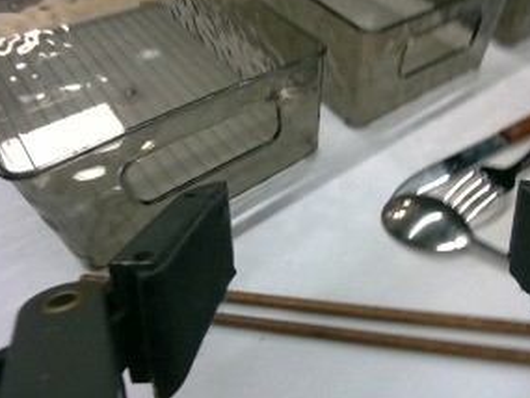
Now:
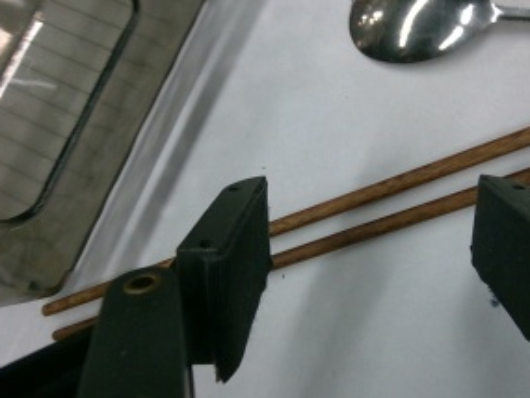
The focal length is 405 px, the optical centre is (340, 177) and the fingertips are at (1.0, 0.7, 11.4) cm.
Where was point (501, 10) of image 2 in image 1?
[479, 241]
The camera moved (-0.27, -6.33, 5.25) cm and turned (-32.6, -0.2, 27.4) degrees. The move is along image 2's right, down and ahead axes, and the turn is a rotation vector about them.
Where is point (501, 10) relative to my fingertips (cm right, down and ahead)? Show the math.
Same point in image 1: (479, 241)
Lens distortion: small
Without the rotation = (479, 241) rotated by (32.6, 0.2, -27.4) degrees = (454, -76)
Disparity in y = -76 - 10 = -86 px
Pixels from centre = -76 - 177 = -253 px
Depth = (focal length × move down - pixels from centre × move ahead) / disparity = (405 × (-6.33) - (-253) × 5.25) / (-86) = (-2563.65 - (-1328.25)) / (-86) = -1235.4 / (-86) = 14.4 cm
Right of the camera = (x - centre x) × depth / focal length = (501 - 340) × 14.4 / 405 = 5.7 cm
Down from the camera = (y - centre y) × depth / focal length = (10 - 177) × 14.4 / 405 = -5.9 cm
Offset = (right, down, depth) - fingertips = (5.7, -5.9, 14.4) - (1.0, 0.7, 11.4) = (4.7, -6.6, 3.0) cm
If I closed now, would that point be between the fingertips? no
